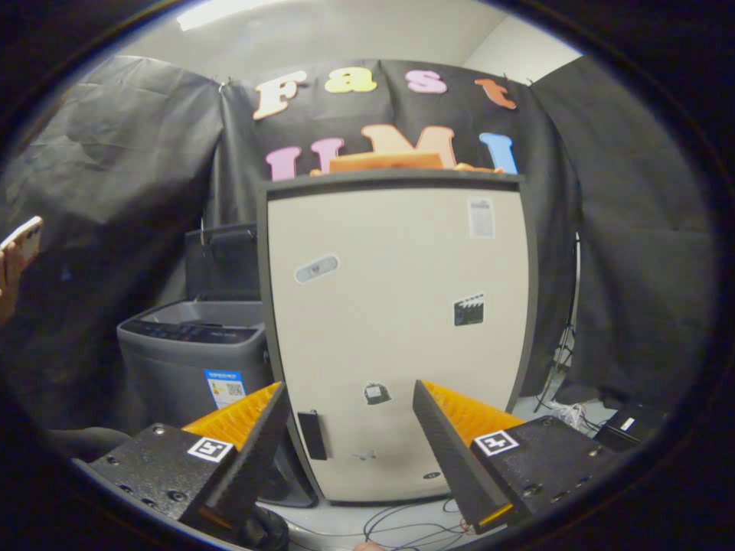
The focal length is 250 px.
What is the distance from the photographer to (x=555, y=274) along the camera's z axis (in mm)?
766

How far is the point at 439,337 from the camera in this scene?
0.979ft

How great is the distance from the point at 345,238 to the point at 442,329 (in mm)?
175

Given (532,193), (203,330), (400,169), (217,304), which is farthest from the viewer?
(532,193)

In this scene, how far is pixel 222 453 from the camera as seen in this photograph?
0.052m

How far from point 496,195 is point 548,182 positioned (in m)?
0.773

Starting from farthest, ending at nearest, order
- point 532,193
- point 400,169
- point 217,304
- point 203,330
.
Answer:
point 532,193 → point 217,304 → point 203,330 → point 400,169

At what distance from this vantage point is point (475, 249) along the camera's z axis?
0.292 m

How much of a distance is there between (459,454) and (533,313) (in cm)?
30.2

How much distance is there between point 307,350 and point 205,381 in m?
0.187

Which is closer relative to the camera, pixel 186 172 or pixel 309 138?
pixel 186 172

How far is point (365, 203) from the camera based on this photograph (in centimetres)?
28.7

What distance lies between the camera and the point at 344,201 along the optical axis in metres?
0.287

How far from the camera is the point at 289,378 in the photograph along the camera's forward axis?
305 millimetres

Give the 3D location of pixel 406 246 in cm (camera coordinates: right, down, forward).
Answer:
(4.6, -4.0, 29.2)

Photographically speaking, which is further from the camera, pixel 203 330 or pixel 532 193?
pixel 532 193

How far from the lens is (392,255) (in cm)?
29.3

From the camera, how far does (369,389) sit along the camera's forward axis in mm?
302

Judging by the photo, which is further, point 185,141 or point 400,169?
point 185,141

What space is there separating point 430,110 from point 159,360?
1135mm

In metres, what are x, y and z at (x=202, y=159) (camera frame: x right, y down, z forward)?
(-0.568, -0.479, 0.649)

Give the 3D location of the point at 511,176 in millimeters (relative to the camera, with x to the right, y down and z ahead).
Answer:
(202, -160, 283)

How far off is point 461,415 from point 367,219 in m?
0.250
